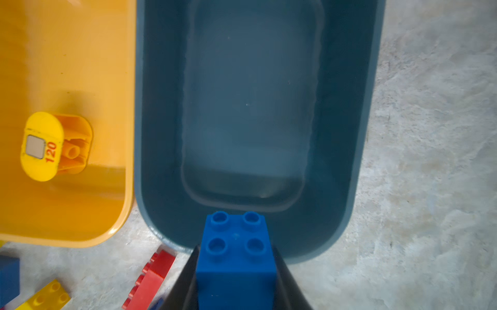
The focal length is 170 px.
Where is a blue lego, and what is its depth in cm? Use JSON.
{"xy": [235, 265], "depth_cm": 6.8}
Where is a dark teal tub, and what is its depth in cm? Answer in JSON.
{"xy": [256, 73], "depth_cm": 18.0}
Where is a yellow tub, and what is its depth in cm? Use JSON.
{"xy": [68, 41], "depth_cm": 18.4}
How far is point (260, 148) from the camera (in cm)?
18.7
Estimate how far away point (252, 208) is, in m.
0.191
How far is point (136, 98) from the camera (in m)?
0.123
